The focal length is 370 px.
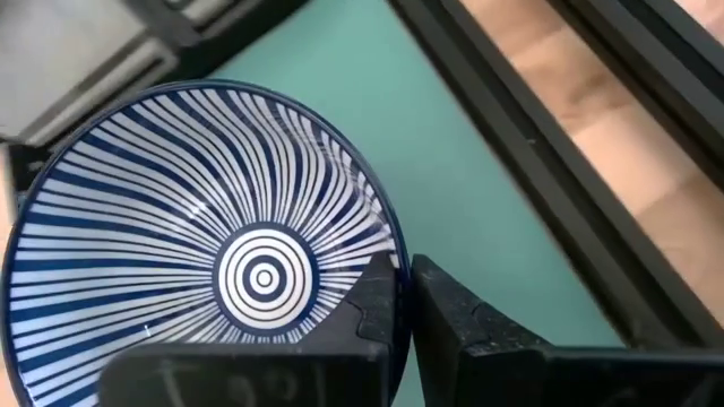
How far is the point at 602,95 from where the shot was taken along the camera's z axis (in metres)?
0.153

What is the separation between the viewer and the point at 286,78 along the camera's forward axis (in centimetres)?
21.6

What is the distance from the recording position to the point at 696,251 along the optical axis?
0.427 feet

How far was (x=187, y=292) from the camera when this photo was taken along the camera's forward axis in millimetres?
149

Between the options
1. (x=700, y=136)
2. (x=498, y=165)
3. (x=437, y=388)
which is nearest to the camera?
(x=437, y=388)

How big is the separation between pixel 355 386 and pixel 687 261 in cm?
15.0

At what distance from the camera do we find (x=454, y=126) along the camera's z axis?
0.181 m

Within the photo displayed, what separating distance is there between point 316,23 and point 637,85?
169 mm

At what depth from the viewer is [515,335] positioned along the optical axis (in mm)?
60

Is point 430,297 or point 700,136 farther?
point 700,136

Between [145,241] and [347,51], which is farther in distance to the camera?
[347,51]

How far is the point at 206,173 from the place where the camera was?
0.143m

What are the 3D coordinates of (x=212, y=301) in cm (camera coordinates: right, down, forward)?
(-6.4, 4.0, 14.9)

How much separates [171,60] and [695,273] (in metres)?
0.268

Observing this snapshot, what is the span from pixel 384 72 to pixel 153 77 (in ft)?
0.439

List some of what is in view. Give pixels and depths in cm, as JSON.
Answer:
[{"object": "grey-blue bowl", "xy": [204, 266], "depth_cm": 15.2}]

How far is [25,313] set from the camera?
0.126 m

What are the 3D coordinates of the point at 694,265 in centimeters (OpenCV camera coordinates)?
(11.7, 2.2, 12.9)
